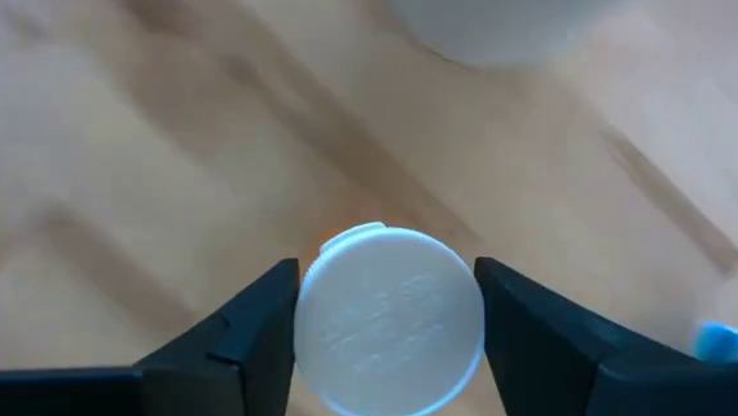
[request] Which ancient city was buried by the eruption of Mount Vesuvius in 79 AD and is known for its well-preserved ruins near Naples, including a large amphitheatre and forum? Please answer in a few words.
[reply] Pompeii
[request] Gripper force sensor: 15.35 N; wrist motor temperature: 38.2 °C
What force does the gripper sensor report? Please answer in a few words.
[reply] 15.35 N
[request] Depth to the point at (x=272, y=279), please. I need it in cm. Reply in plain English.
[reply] In camera coordinates, the point at (x=272, y=279) has a depth of 9.2 cm.
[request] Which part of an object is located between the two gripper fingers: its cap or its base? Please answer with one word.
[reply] Cap
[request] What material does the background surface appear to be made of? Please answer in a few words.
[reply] Wood
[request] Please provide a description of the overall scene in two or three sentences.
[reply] Two dark gripper fingers are positioned on either side of an object with a round white cap. The background is a blurred, light brown wooden surface with darker streaks. A pale rounded object is partly visible at the top, and a small bright blue item appears at the right edge.
